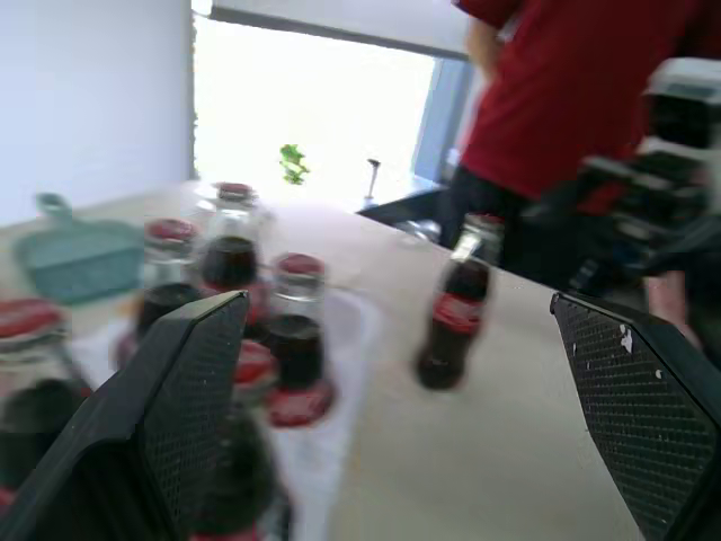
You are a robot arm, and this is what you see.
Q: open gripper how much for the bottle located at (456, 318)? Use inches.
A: From the image, the width of the bottle located at (456, 318) is estimated at 1.7 in.
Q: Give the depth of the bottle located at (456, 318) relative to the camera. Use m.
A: The range from the camera to the bottle located at (456, 318) is 0.403 m.
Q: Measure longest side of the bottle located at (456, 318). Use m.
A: At its longest, the bottle located at (456, 318) measures roughly 0.175 m.
